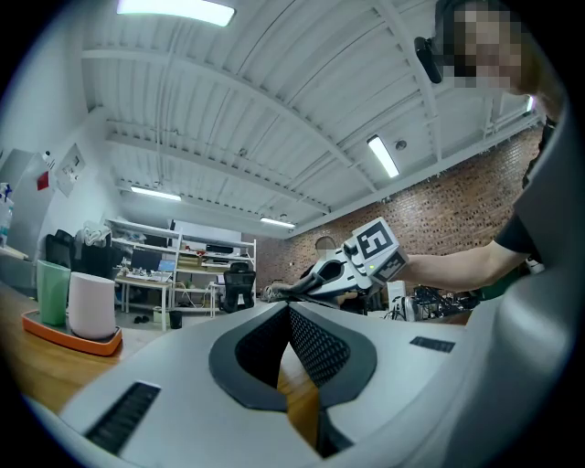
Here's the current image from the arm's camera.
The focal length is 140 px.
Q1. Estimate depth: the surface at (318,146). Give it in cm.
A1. roughly 228.9cm

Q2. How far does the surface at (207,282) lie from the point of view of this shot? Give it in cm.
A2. roughly 332.1cm

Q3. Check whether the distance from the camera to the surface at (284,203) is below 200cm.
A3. no

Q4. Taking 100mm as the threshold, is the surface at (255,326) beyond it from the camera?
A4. no

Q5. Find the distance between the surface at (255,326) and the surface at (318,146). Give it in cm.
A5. roughly 281.0cm

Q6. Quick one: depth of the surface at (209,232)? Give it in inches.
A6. roughly 190.4in

